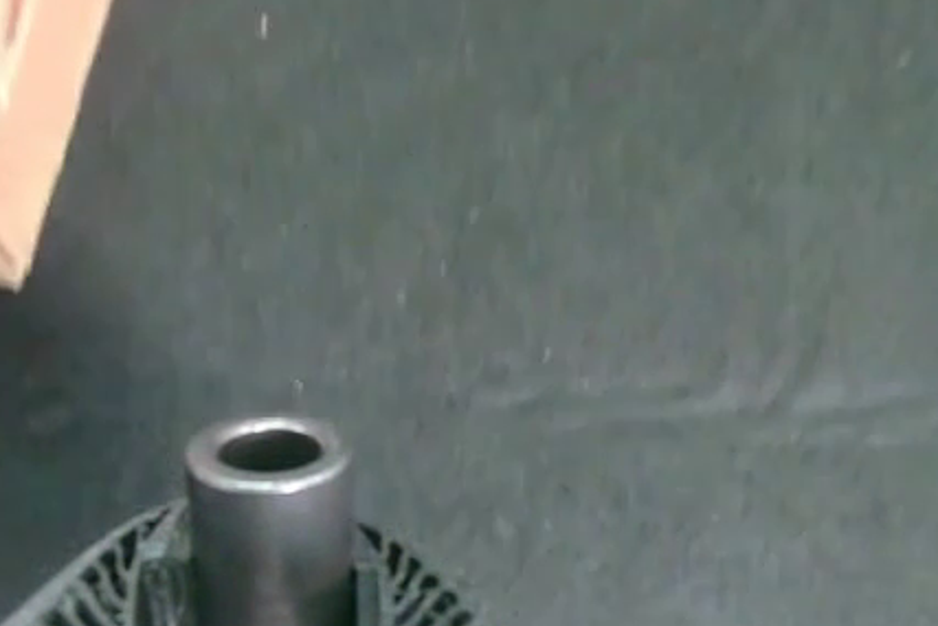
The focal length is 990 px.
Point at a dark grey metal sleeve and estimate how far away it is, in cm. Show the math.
Position in the image: (266, 479)
Endpoints: (193, 587), (352, 581)
Apparent span = sqrt((352 - 193)^2 + (587 - 581)^2) = 159 px
Physical span ≈ 1.8 cm
Distance = focal length * physical span / apparent span = 990 * 1.8 / 159 = 11.2 cm
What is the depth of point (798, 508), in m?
0.206
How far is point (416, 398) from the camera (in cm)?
20.8
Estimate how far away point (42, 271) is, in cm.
21.1
